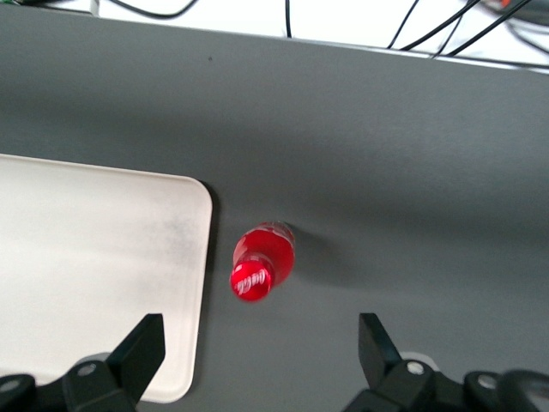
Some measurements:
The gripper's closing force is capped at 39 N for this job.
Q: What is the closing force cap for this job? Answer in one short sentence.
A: The closing force is capped at 39 N.
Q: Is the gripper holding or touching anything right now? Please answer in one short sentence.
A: No, the gripper is not holding anything.
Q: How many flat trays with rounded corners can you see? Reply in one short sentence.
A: There is one tray.
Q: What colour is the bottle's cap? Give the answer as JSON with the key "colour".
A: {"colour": "red"}
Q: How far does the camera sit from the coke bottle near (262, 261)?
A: Estimated at 21.0cm.
